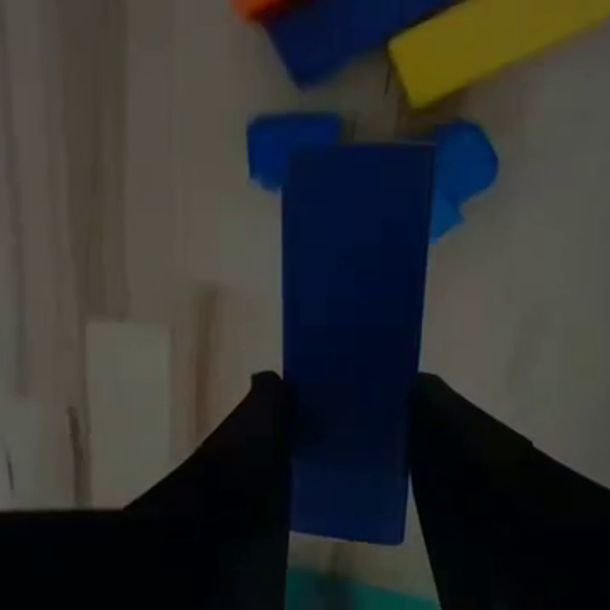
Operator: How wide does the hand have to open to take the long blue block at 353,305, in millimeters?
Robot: 24 millimeters.
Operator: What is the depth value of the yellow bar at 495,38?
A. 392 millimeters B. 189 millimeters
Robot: B. 189 millimeters
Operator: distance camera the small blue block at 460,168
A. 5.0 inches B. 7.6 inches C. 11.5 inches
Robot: B. 7.6 inches
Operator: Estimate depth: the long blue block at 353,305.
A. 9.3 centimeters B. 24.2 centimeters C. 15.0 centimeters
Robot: A. 9.3 centimeters
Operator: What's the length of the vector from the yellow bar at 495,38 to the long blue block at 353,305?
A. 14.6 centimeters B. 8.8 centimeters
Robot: A. 14.6 centimeters
